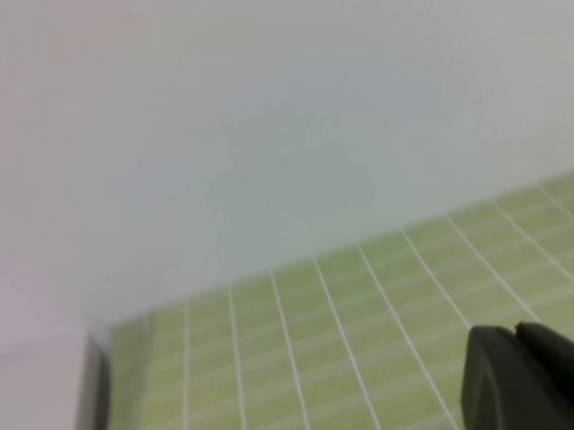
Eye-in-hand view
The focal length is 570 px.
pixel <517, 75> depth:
532 mm
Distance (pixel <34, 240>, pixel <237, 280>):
203 mm
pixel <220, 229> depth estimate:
572 mm
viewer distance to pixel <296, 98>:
511 mm
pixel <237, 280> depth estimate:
612 mm
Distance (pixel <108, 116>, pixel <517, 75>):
369 mm
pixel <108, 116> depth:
496 mm
